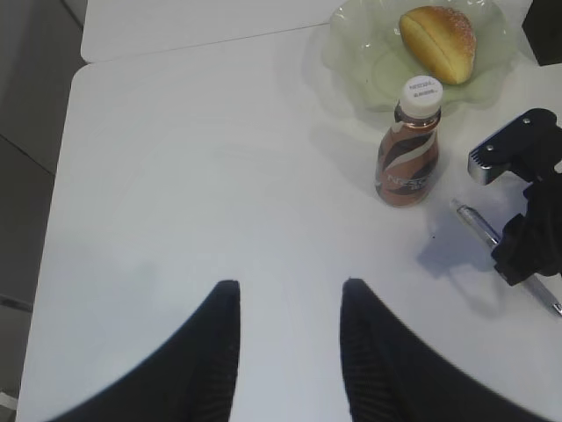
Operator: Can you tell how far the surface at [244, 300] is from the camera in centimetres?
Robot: In camera coordinates, the surface at [244, 300] has a depth of 45.1 centimeters.
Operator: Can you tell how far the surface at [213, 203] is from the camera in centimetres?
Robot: In camera coordinates, the surface at [213, 203] has a depth of 50.7 centimeters.
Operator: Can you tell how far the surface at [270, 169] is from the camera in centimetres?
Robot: In camera coordinates, the surface at [270, 169] has a depth of 51.6 centimeters.
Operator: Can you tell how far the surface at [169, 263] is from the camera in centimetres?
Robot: In camera coordinates, the surface at [169, 263] has a depth of 48.2 centimeters.
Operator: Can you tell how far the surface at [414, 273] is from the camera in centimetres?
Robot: In camera coordinates, the surface at [414, 273] has a depth of 43.7 centimeters.
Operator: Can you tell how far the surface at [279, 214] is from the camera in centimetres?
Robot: In camera coordinates, the surface at [279, 214] has a depth of 48.8 centimeters.
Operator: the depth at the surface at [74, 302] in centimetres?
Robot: Looking through the camera, the surface at [74, 302] is about 47.9 centimeters away.
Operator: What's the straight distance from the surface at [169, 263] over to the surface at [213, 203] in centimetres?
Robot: A string stretched from the surface at [169, 263] to the surface at [213, 203] would measure 8.4 centimeters.
